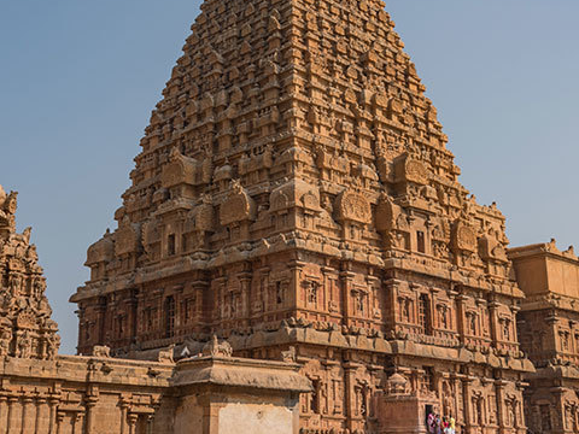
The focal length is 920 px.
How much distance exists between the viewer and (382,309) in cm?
4409

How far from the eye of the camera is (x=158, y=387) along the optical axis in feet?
90.9

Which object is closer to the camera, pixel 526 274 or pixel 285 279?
pixel 285 279

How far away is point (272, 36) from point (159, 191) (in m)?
10.3

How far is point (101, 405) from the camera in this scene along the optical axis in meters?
26.4

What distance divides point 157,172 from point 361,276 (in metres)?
14.2

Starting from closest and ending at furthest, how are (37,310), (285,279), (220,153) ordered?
(37,310) → (285,279) → (220,153)

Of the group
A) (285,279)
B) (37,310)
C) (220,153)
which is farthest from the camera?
(220,153)

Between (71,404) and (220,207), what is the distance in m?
20.6

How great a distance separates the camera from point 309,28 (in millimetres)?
49689

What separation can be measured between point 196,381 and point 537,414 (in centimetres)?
3035

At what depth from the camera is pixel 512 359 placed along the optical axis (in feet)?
159

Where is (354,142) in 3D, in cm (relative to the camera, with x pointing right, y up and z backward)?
(336, 388, -4791)

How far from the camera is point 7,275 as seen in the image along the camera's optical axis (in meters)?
26.2

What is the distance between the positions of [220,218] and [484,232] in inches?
630

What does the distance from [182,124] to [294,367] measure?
2380cm

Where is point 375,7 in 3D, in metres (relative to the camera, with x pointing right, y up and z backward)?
(5.22, 12.67, -55.41)

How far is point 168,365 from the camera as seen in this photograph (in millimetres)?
28728

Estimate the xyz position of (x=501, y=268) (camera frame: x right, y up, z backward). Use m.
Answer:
(11.84, -2.85, -51.76)

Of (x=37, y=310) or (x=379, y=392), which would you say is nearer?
(x=37, y=310)

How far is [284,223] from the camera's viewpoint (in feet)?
138

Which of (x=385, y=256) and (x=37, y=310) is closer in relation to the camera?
(x=37, y=310)

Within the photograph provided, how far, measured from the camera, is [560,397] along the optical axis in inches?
2018
